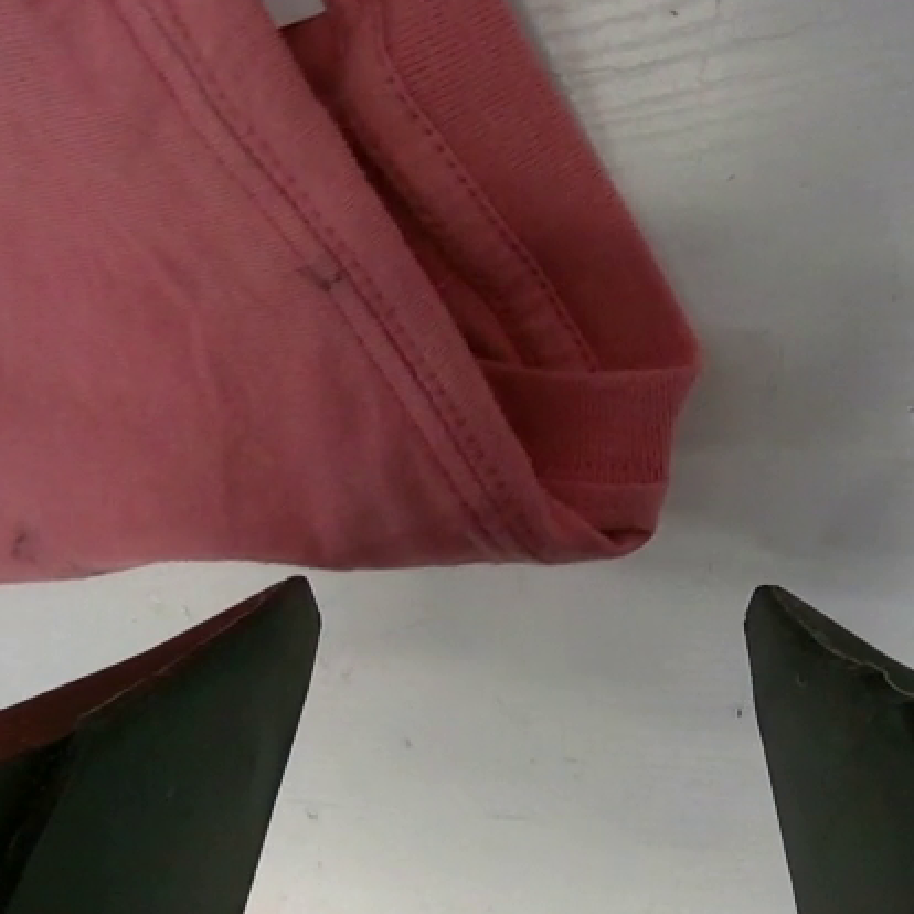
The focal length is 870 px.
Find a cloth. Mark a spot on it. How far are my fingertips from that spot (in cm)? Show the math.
Where the fingertips would meet: at (529, 606), depth ~ 14.9 cm
Cloth: at (224, 288), depth ~ 14.3 cm
Ahead = object depth - fingertip depth = 14.3 - 14.9 = -0.6 cm
Right of the fingertips ~ -5.1 cm
Down from the fingertips ~ -5.4 cm
Distance = sqrt(ahead**2 + right**2 + down**2) = sqrt((-0.6)**2 + (-5.1)**2 + (-5.4)**2) = 7.5 cm
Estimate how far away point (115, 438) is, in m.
0.17
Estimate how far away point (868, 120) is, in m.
0.12
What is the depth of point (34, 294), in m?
0.16
